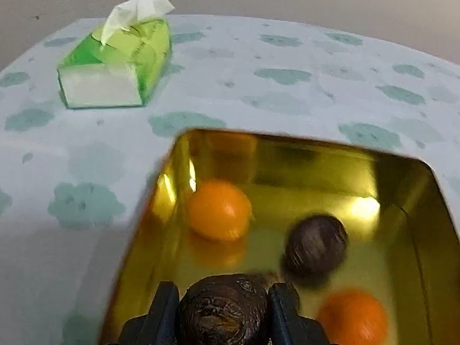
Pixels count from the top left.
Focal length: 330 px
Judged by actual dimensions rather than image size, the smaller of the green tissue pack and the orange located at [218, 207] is the orange.
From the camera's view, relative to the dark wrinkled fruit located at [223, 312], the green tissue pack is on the left.
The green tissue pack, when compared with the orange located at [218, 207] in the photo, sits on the left.
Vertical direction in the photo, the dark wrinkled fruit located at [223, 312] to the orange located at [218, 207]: up.
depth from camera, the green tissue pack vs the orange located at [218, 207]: farther
